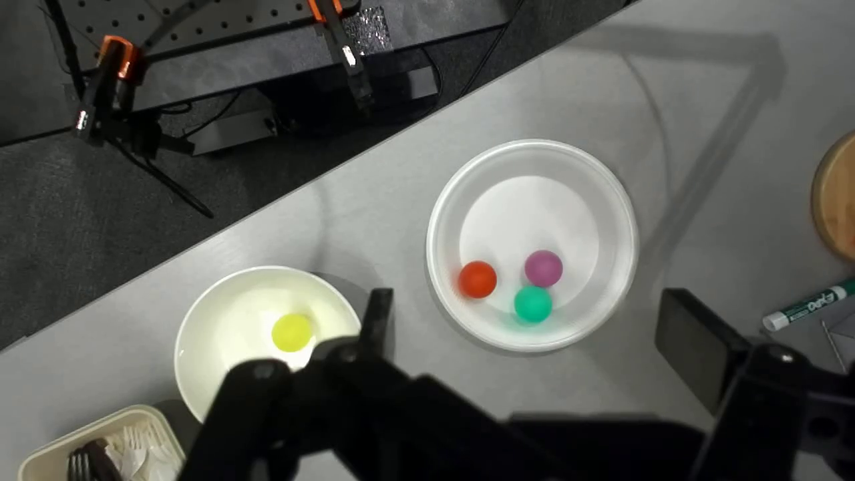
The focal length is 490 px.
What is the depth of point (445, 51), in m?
1.298
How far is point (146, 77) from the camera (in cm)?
54.5
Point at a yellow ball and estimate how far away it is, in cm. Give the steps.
Position in the image: (292, 333)
Opposite edges: (271, 333), (312, 333)
Apparent size = 312 - 271 = 41 px
True size ≈ 4.0 cm
Depth = focal length × true size / apparent size = 490 × 4.0 / 41 = 47.8 cm
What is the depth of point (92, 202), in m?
1.316
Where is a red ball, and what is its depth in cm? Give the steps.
Position in the image: (477, 279)
Opposite edges: (457, 279), (496, 279)
Apparent size = 496 - 457 = 39 px
True size ≈ 4.2 cm
Depth = focal length × true size / apparent size = 490 × 4.2 / 39 = 52.8 cm
